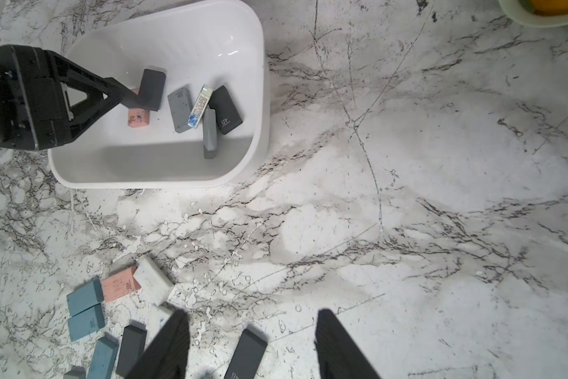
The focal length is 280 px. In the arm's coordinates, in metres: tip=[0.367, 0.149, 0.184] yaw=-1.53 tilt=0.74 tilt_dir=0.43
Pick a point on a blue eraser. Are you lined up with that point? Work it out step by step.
Blue eraser: at (101, 366)
Spot straight below the gripper: (316, 271)
Error right in the image: about -0.236 m
Error up in the image: about -0.103 m
Image right, in the arm's axes = (cos(yaw), sin(yaw)) = (cos(-1.53), sin(-1.53)) = (0.041, -0.999)
Image up, in the arm's axes = (-sin(yaw), cos(yaw)) = (0.999, 0.041)
Move = error right * image right + error up * image up = -0.236 * (0.041, -0.999) + (-0.103) * (0.999, 0.041) = (-0.113, 0.232) m
New position = tip + move = (0.367, 0.149) + (-0.113, 0.232) = (0.254, 0.381) m
Length of the move = sqrt((-0.113)^2 + 0.232^2) = 0.258 m
Lined up (within 0.02 m)? 0.258 >= 0.02, so no
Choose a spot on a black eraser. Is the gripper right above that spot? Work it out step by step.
Black eraser: at (249, 351)
Spot straight below the gripper: (316, 271)
Error right in the image: about -0.064 m
Error up in the image: about -0.068 m
Image right, in the arm's axes = (cos(yaw), sin(yaw)) = (cos(-1.53), sin(-1.53)) = (0.041, -0.999)
Image up, in the arm's axes = (-sin(yaw), cos(yaw)) = (0.999, 0.041)
Move = error right * image right + error up * image up = -0.064 * (0.041, -0.999) + (-0.068) * (0.999, 0.041) = (-0.071, 0.061) m
New position = tip + move = (0.367, 0.149) + (-0.071, 0.061) = (0.296, 0.210) m
Length of the move = sqrt((-0.071)^2 + 0.061^2) = 0.094 m
Lined up (within 0.02 m)? 0.094 >= 0.02, so no
